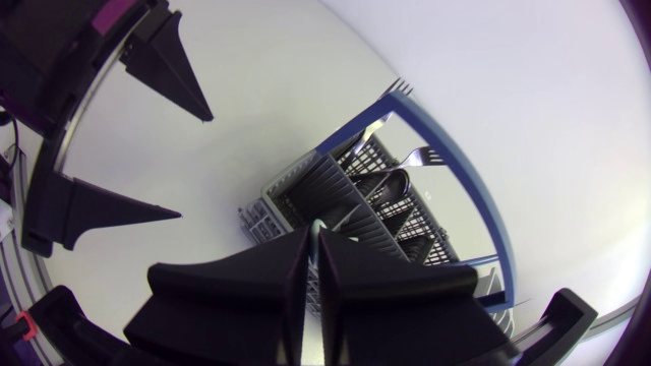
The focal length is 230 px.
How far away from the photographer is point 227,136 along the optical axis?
296 mm

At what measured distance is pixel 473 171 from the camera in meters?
0.124

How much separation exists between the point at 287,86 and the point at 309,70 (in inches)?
3.35

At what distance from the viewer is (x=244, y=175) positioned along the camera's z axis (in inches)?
11.23

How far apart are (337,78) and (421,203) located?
342 millimetres

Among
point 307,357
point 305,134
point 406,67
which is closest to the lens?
point 307,357

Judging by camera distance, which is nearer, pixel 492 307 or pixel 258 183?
pixel 492 307

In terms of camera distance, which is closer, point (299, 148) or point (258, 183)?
point (258, 183)

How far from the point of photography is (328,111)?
1.353ft

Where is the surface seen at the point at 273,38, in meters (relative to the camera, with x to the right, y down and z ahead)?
(-0.095, -0.293, 0.441)

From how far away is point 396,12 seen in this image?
546mm

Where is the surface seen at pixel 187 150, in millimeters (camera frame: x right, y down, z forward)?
(-163, -26, 260)

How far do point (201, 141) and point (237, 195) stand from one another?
0.087m

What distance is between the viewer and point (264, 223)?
0.175m

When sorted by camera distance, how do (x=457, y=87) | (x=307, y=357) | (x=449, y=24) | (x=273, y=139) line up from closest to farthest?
1. (x=307, y=357)
2. (x=273, y=139)
3. (x=449, y=24)
4. (x=457, y=87)

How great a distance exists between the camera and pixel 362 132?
0.246 m

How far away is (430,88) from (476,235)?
0.442 metres

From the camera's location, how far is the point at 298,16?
542 mm

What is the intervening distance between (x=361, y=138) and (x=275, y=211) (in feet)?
0.437

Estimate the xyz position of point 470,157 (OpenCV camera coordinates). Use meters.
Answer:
(0.471, -0.044, 0.594)

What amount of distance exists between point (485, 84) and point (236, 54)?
620 mm

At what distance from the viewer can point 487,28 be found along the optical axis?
39.0cm

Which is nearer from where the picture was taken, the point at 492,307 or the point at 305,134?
the point at 492,307
